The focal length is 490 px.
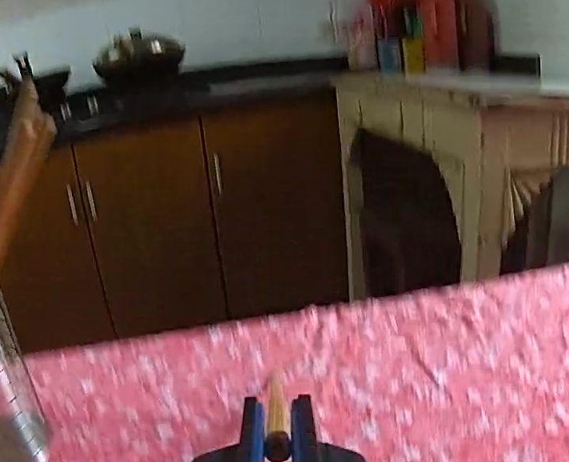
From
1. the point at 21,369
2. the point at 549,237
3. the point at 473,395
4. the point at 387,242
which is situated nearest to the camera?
the point at 21,369

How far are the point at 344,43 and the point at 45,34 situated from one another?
1168 mm

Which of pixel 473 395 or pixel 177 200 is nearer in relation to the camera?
pixel 473 395

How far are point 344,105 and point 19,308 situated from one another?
1140 millimetres

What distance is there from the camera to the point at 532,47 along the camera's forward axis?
1.495 meters

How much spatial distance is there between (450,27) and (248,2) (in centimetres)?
75.4

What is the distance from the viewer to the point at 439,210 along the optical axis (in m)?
1.216

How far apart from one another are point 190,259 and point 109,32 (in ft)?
3.122

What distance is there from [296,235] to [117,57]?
787 mm

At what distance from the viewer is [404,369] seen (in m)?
0.355

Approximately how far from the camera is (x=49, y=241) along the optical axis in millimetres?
1326

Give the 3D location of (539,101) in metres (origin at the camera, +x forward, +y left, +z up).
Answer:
(0.648, -0.378, 0.202)

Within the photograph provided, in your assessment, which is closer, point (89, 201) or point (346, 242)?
point (89, 201)

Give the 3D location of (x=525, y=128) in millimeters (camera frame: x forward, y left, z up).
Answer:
(668, -360, 163)

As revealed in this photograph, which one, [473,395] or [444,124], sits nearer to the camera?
[473,395]

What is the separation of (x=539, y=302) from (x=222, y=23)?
165.7 cm

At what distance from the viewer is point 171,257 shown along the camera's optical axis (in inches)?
56.50

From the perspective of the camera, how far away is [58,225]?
1.320 meters

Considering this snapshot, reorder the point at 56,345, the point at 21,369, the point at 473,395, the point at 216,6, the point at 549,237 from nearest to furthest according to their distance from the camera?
the point at 21,369 < the point at 473,395 < the point at 56,345 < the point at 549,237 < the point at 216,6

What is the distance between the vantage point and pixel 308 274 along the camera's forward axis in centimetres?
155.6

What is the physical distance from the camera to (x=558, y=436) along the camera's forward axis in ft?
0.868

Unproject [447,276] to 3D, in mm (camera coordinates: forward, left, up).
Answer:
(1153, -397, -106)

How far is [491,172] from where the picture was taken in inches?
26.92
